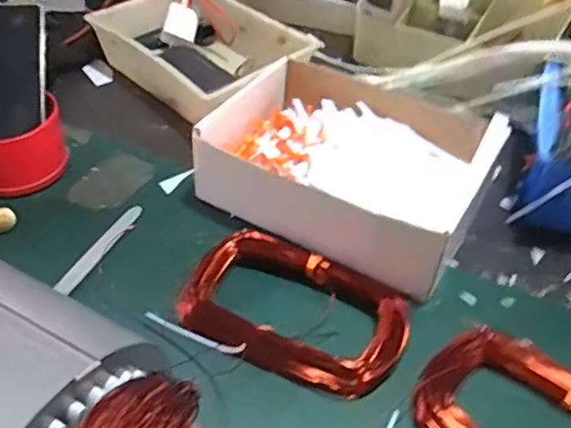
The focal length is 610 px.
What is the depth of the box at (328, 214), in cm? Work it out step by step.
Endpoints: (193, 126), (458, 248)
Actual size ≈ 27.6 cm
Apparent size = √((458 − 193)² + (248 − 126)²) = 292 px
Distance from the camera = focal length × actual size ÷ apparent size = 610 × 27.6 ÷ 292 = 57.7 cm
